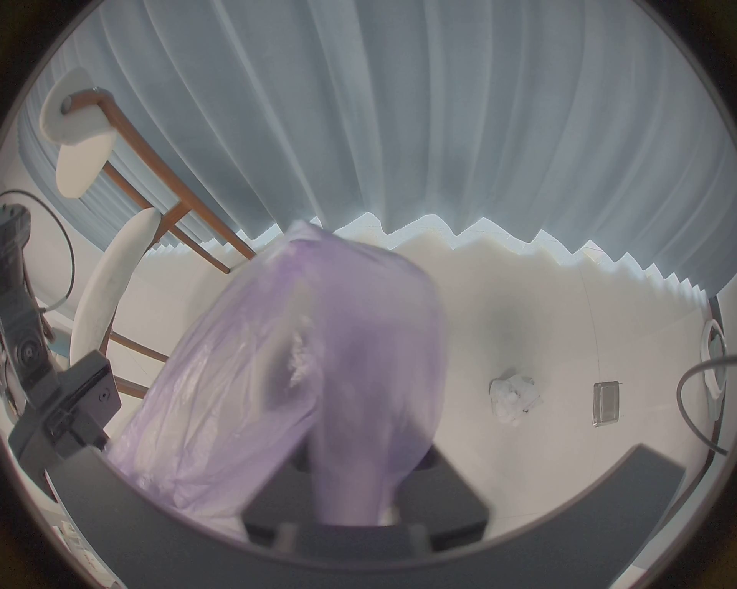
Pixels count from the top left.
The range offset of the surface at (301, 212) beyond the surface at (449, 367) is 22.3cm.
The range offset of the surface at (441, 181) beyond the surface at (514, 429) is 14.6cm.
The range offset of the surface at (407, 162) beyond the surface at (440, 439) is 6.2cm.
